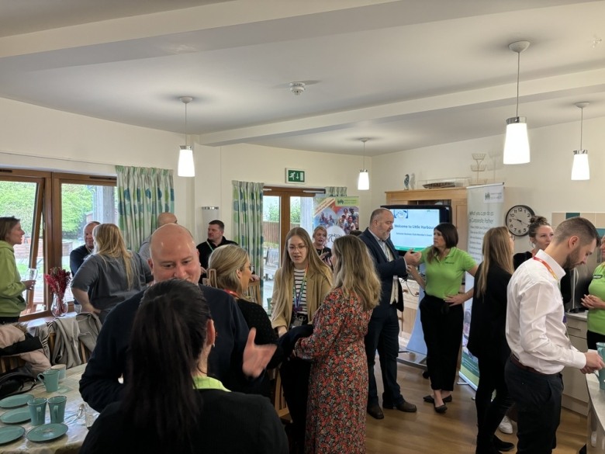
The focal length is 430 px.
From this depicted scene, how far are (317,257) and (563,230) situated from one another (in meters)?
1.42

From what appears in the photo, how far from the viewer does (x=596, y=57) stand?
2.88m

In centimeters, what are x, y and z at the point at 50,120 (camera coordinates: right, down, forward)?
(-252, -106, 425)

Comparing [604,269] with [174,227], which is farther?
[604,269]

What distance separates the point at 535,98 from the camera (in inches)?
137

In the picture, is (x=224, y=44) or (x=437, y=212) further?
(x=437, y=212)

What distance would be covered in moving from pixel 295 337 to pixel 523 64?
2443 millimetres

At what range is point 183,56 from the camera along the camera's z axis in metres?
2.80

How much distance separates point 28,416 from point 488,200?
15.6ft

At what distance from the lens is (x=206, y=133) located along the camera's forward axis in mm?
5492

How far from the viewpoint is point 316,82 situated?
3.38 m

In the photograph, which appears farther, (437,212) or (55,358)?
(437,212)

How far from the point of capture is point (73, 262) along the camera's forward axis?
420 cm

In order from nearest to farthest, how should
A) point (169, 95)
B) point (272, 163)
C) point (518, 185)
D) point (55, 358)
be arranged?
point (55, 358) → point (169, 95) → point (518, 185) → point (272, 163)

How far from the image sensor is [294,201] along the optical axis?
729cm

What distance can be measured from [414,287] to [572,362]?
4179 mm

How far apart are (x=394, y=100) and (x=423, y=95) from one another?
277 millimetres

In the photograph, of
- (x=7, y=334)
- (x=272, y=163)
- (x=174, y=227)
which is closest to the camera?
(x=174, y=227)

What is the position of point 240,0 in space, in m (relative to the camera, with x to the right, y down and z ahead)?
(-0.29, -1.07, 2.01)

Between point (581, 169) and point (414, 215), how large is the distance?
2.28m

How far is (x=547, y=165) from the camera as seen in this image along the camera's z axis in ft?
16.8

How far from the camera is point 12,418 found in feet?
5.77

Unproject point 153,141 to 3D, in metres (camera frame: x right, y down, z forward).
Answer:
(-1.82, -1.05, 5.24)
